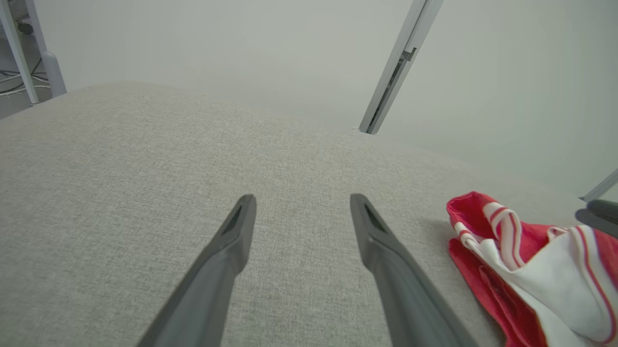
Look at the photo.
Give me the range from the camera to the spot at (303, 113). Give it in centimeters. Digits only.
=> 77.8
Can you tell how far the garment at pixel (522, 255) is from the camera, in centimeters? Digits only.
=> 20.1
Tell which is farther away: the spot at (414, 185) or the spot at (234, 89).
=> spot at (234, 89)
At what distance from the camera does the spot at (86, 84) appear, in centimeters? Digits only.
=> 73.6
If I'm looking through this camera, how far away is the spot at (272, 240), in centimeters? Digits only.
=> 18.8
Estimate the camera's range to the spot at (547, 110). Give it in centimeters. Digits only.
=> 73.5
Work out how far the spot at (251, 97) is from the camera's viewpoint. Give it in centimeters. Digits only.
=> 74.8
